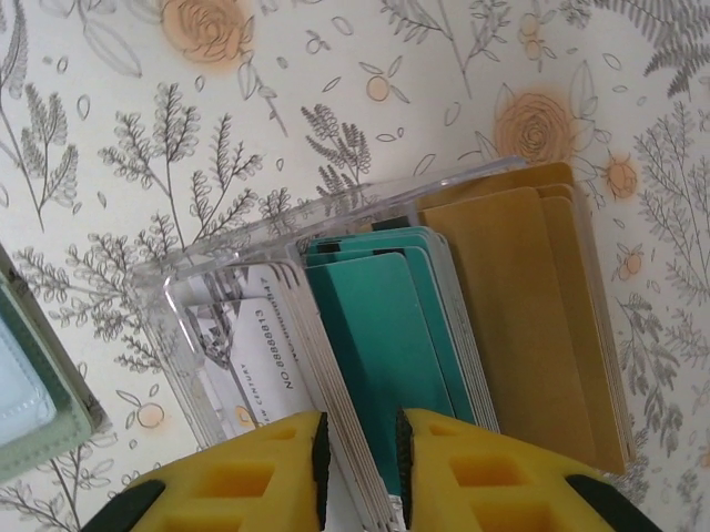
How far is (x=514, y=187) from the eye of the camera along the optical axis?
11.4cm

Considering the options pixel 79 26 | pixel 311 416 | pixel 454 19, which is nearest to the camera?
pixel 311 416

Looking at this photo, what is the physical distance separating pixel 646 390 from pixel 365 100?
21.9 cm

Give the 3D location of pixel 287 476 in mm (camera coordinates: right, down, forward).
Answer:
(-11, 32, 65)

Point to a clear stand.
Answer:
[222,261]

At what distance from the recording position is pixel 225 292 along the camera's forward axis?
122 mm

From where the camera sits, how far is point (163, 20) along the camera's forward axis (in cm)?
14.1

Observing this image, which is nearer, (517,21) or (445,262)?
(445,262)

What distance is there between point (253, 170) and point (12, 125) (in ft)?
0.24

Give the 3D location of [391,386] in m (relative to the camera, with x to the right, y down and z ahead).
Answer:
(0.010, 0.036, 0.128)

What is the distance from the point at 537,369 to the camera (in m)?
0.12

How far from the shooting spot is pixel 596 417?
4.75 inches

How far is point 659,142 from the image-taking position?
21.9 cm

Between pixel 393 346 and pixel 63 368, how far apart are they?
11.2 cm

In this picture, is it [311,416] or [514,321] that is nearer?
[311,416]

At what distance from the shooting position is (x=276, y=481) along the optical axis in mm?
64

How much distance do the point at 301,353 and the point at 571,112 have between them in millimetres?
170

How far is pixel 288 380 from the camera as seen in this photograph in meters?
0.12
